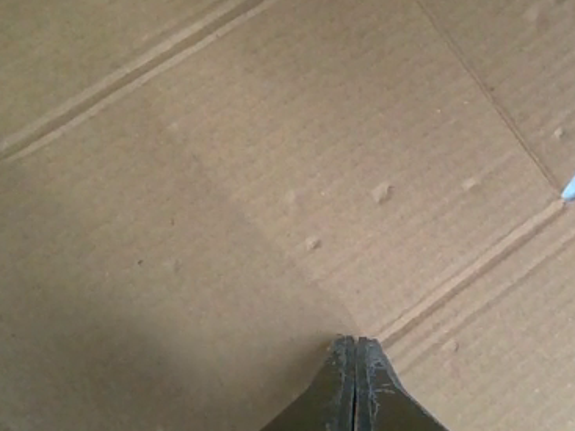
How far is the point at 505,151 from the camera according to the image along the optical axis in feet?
0.513

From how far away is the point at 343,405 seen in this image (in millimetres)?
95

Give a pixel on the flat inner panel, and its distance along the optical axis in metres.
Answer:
[325, 143], 0.155 metres

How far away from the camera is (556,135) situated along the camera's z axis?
0.158 meters

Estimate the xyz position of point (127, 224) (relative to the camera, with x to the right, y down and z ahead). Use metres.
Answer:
(-0.038, 0.003, 0.151)

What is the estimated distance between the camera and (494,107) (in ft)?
0.520

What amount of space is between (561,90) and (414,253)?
0.207ft

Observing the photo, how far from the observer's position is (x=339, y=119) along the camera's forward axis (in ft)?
0.513

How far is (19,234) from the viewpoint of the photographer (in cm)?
14.9

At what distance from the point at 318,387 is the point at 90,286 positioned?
6.9 cm

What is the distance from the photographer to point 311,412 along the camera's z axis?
9.1 centimetres

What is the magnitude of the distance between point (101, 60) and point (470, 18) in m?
0.096

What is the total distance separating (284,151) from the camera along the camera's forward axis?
15.4 cm

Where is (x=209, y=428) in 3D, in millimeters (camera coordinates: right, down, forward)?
(-18, 50, 142)

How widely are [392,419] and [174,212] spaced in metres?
0.083
